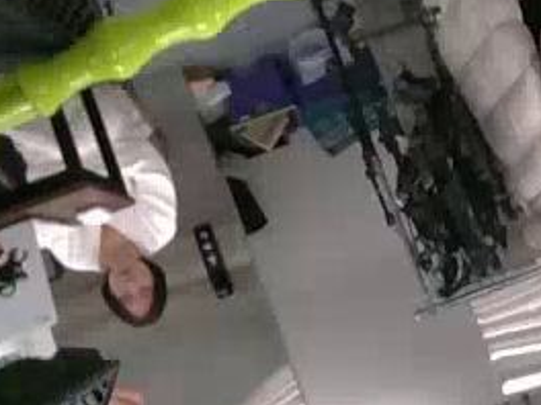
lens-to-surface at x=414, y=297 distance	4.87 meters.
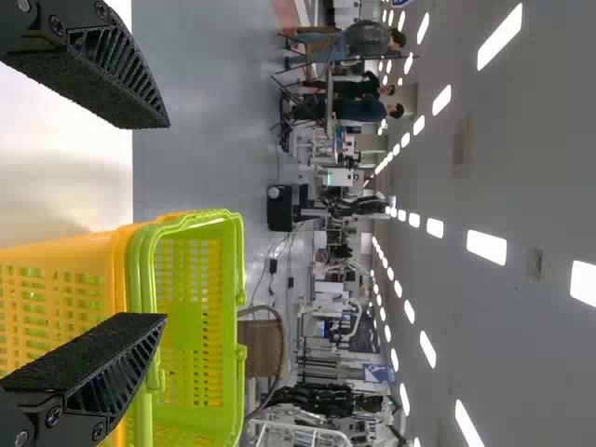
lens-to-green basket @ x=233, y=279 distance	0.55 meters.
